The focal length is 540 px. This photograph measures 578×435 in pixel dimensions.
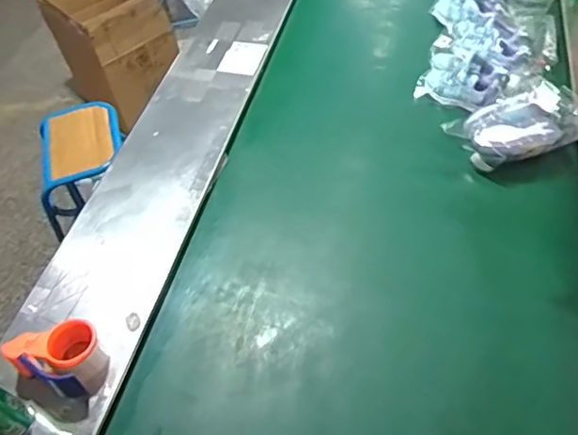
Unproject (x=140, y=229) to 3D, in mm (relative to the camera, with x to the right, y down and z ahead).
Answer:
(-299, 23, 1122)

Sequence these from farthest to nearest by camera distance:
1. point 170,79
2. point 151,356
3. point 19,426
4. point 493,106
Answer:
point 170,79
point 493,106
point 151,356
point 19,426

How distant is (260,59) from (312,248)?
620 mm

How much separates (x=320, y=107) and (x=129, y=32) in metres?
1.037

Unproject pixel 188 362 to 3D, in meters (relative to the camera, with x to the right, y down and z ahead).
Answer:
(-0.174, 0.253, 0.970)

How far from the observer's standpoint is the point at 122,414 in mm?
918

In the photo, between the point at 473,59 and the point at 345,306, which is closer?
the point at 345,306

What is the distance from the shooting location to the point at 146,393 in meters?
0.938

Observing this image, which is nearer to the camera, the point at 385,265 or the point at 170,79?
the point at 385,265

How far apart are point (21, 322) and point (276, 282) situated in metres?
0.467

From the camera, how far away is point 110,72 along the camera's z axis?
2066 mm

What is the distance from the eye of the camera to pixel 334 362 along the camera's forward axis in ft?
3.140

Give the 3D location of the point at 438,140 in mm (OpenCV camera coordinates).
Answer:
(352, -180, 1248)

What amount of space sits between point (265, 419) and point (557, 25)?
4.118 feet

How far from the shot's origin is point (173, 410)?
3.007 ft

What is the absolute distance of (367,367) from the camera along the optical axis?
95.2cm

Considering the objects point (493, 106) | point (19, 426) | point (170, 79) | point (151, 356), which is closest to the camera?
point (19, 426)

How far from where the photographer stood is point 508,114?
1.161 meters

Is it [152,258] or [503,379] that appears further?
[152,258]

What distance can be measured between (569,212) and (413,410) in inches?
20.24

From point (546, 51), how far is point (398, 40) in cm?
39.3

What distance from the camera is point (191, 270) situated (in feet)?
3.529

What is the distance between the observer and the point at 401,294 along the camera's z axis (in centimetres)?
102.5
